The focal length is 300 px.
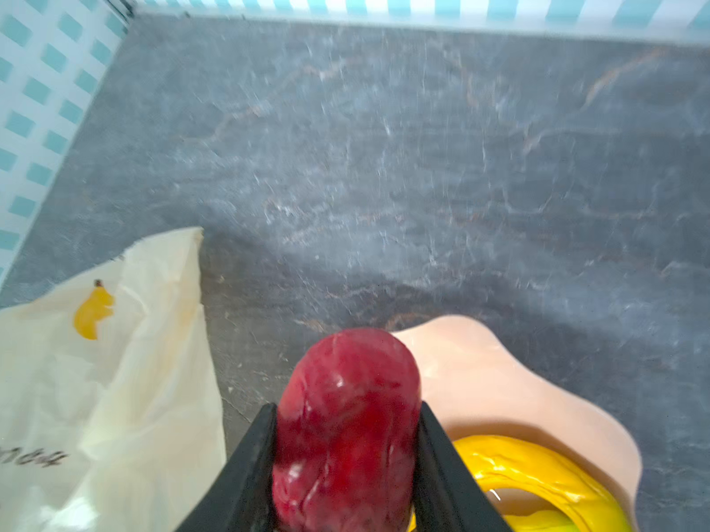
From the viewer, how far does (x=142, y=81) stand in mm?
453

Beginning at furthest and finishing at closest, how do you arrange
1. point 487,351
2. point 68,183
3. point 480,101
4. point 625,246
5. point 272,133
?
point 68,183 → point 272,133 → point 480,101 → point 625,246 → point 487,351

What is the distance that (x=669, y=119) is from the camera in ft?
0.829

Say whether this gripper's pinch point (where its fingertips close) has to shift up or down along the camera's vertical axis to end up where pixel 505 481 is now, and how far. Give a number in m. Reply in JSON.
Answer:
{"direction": "down", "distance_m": 0.085}

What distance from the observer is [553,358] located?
0.243 m

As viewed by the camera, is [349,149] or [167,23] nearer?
[349,149]

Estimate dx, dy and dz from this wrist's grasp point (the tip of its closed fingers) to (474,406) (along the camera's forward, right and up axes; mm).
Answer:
(133, 93, -51)

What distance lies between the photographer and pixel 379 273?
0.293 m

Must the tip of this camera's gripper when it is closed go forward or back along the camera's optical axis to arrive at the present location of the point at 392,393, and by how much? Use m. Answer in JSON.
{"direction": "back", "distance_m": 0.020}

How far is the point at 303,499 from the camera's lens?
0.229 ft

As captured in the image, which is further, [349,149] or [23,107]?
[23,107]

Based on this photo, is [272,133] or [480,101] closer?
[480,101]

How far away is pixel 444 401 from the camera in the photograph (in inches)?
9.44

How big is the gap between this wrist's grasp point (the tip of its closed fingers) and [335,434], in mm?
26

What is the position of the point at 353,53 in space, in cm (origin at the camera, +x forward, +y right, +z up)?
(35.1, -0.2, 24.0)

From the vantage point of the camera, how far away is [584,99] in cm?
27.3

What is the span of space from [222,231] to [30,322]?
0.177m

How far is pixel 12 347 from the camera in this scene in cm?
21.3

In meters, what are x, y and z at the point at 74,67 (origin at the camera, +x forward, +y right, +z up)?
(0.507, -0.504, 0.335)

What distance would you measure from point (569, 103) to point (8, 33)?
2.533 ft

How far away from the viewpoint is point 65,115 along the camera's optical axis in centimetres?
51.8

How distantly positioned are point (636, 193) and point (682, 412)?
154 millimetres

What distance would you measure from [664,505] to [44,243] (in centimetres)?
74.5

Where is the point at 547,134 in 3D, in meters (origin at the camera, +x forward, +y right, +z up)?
(0.276, 0.177, 0.114)

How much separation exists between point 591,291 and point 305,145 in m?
0.307

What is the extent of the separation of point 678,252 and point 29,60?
864 millimetres

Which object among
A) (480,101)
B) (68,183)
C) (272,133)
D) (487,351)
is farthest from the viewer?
(68,183)
